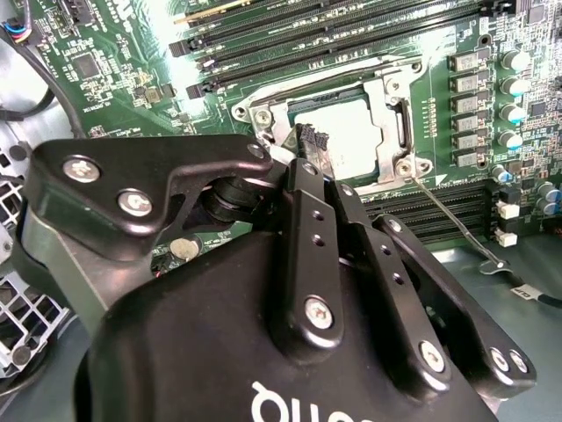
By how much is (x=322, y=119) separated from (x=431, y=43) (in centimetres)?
6.4

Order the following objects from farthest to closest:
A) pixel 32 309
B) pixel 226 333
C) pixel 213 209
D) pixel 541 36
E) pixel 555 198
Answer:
1. pixel 32 309
2. pixel 555 198
3. pixel 541 36
4. pixel 213 209
5. pixel 226 333

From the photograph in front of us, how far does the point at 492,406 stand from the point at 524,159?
160 mm

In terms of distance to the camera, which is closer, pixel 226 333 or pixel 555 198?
pixel 226 333

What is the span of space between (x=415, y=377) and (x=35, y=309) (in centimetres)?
24.8

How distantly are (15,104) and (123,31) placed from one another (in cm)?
9.5

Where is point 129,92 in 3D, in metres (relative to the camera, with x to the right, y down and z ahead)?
(-0.084, -0.066, 0.195)

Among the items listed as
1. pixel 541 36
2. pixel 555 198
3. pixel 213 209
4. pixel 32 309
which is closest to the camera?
pixel 213 209

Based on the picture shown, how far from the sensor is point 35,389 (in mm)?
229

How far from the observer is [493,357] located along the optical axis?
0.289 ft

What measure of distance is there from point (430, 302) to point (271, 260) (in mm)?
58

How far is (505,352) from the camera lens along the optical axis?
9.3 centimetres

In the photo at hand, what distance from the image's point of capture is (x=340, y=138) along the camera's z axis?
0.19 metres

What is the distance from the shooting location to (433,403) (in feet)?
0.23

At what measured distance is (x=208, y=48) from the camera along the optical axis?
176 millimetres

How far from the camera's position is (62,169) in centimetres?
7.0

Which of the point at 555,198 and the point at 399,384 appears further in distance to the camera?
the point at 555,198

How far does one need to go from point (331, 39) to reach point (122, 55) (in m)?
0.11

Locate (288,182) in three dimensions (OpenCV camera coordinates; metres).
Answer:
(0.003, -0.009, 0.120)

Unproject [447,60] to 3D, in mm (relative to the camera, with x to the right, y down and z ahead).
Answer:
(85, -75, 174)

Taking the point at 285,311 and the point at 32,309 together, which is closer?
the point at 285,311

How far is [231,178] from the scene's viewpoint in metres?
0.11

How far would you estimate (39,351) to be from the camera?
23.6cm
